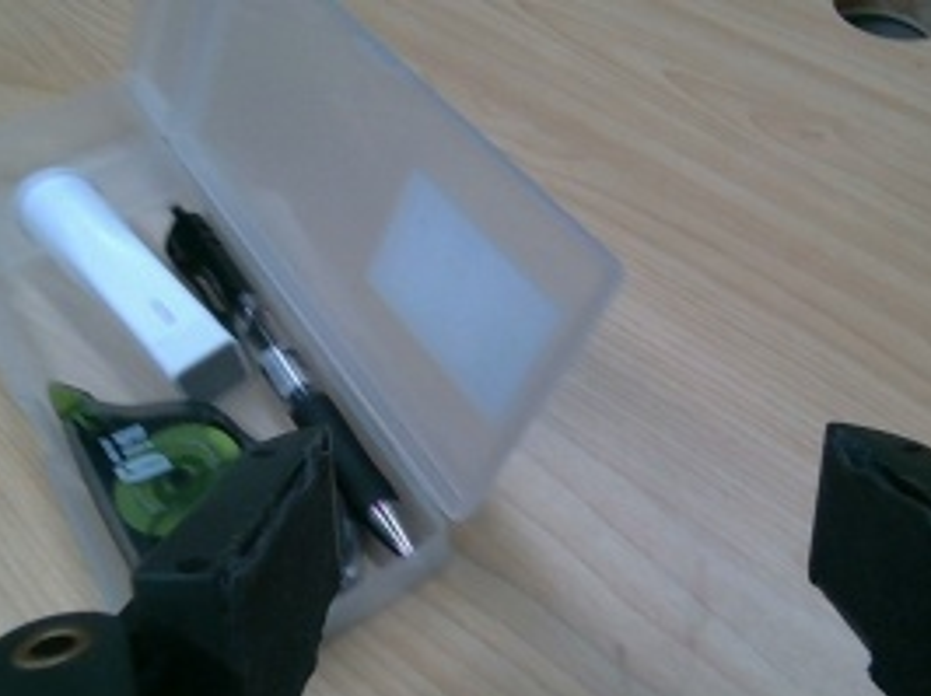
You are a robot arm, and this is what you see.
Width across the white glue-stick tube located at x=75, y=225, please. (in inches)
0.8 inches or so.
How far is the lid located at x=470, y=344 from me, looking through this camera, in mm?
Its depth is about 219 millimetres.
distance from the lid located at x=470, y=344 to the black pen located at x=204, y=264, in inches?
About 3.4 inches, straight-line.
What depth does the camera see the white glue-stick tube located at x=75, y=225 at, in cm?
Close to 22.4 centimetres.
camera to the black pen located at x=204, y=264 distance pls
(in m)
About 0.230 metres from the camera.
